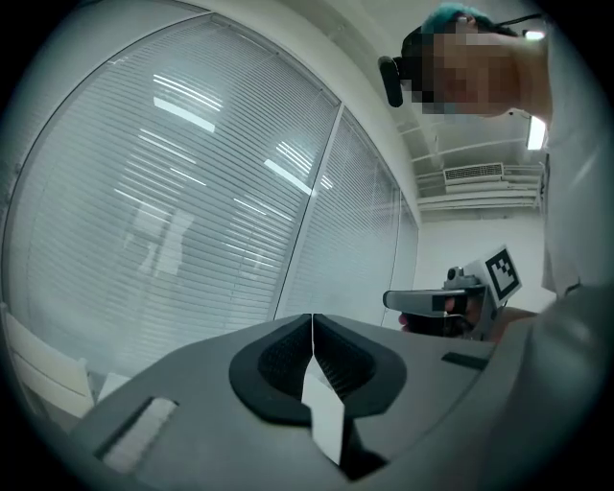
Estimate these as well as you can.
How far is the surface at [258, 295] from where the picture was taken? approximately 48.1 cm
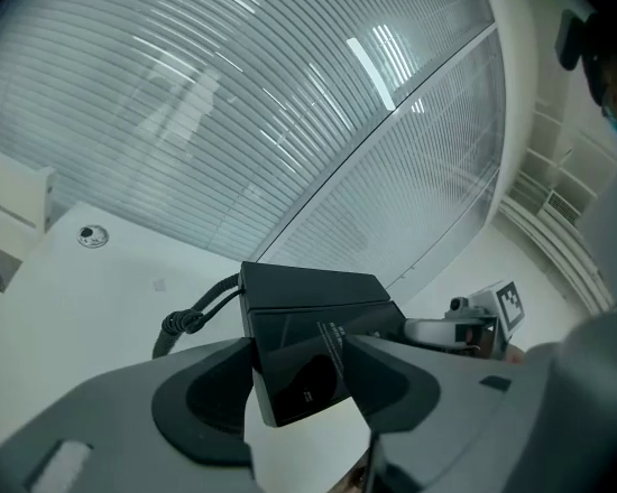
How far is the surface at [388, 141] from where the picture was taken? approximately 48.2 cm
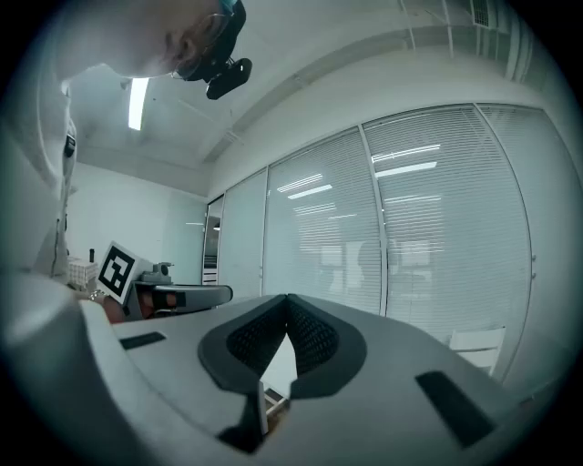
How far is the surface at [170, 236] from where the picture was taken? approximately 225.1 cm
